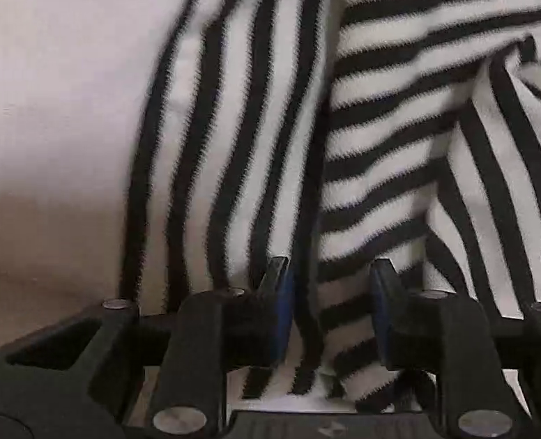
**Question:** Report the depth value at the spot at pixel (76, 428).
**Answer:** Depth: 0.062 m.

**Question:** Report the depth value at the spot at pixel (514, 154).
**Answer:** Depth: 0.162 m.

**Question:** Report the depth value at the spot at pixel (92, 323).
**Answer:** Depth: 0.096 m.

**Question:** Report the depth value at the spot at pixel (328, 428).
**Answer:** Depth: 0.064 m.

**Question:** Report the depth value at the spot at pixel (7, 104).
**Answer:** Depth: 0.156 m.

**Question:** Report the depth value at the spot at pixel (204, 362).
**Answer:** Depth: 0.082 m.

